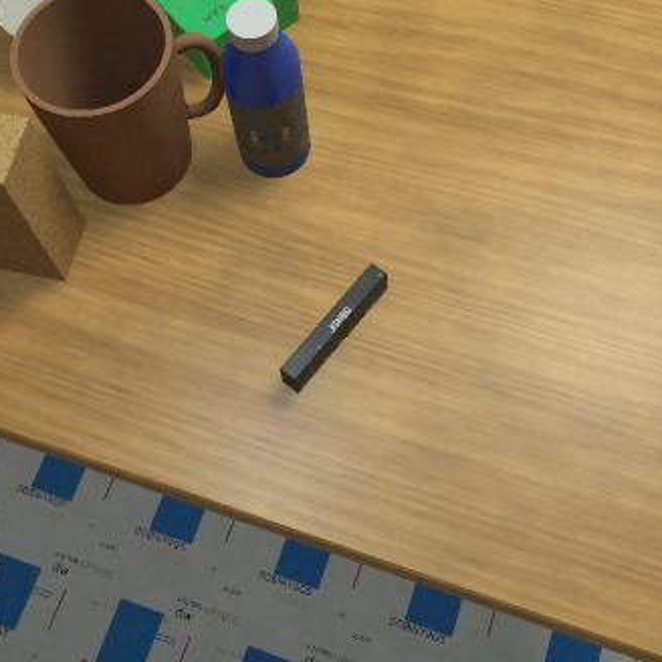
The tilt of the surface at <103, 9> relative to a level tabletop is 87 degrees.
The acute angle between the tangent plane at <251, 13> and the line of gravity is 90 degrees.
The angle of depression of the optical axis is 68 degrees.
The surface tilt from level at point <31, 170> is 90 degrees.
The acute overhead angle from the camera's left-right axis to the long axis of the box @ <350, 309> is 51 degrees.
